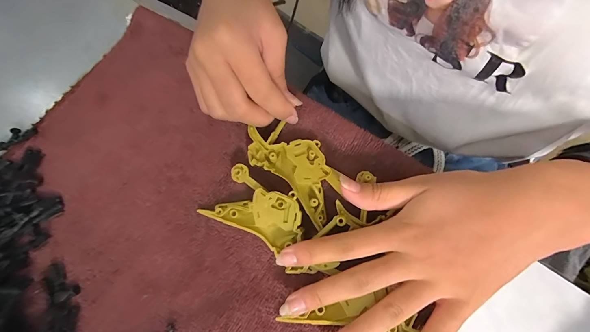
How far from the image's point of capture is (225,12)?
19.2 centimetres

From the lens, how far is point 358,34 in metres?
0.266

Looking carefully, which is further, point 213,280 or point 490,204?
point 213,280

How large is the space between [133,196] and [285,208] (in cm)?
12.4

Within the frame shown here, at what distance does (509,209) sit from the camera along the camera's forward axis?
0.165 m

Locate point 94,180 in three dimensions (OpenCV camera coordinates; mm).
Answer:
(-163, 11, 235)

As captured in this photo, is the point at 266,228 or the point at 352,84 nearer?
the point at 266,228

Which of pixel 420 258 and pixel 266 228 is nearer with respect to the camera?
pixel 420 258

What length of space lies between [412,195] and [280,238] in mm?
98

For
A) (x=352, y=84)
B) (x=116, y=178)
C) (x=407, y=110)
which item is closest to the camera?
(x=116, y=178)

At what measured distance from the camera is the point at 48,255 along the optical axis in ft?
0.718

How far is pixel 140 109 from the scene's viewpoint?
252 millimetres

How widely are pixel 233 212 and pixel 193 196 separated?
3.8 centimetres

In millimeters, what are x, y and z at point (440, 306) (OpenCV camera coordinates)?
(91, 88, 181)

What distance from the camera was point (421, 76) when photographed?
0.255m

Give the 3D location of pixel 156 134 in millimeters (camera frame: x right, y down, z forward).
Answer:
(-118, -26, 245)

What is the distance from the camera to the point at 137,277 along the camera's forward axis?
0.211 metres

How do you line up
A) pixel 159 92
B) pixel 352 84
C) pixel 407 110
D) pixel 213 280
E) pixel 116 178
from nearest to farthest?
pixel 213 280
pixel 116 178
pixel 159 92
pixel 407 110
pixel 352 84

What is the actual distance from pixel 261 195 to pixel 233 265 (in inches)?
2.17

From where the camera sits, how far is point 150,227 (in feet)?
0.726

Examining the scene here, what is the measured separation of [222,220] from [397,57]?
7.96 inches

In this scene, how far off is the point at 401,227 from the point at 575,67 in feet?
0.456

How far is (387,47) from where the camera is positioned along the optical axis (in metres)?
0.254
